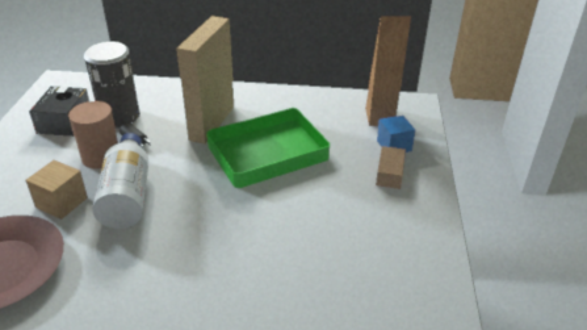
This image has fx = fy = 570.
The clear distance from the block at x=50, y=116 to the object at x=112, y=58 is 2.2 cm.
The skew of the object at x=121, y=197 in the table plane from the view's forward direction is 7°.
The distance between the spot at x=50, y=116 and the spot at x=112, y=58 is 13.8 cm.
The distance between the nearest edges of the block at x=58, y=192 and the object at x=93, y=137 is 4.9 cm.
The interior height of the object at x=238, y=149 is 2.5 cm.
